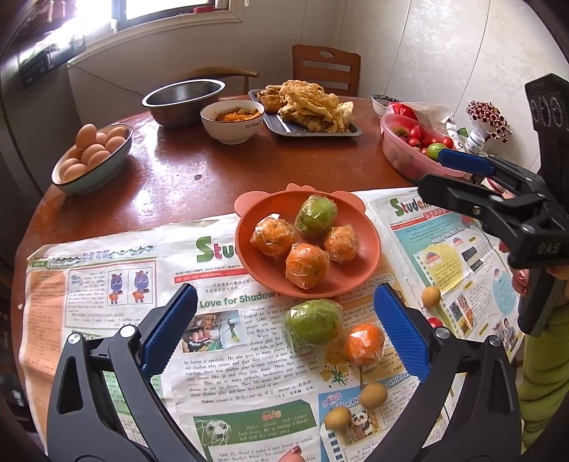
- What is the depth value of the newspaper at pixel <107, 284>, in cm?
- 18.2 cm
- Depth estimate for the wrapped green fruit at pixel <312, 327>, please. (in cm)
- 15.8 cm
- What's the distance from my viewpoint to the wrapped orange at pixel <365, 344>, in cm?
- 15.2 cm
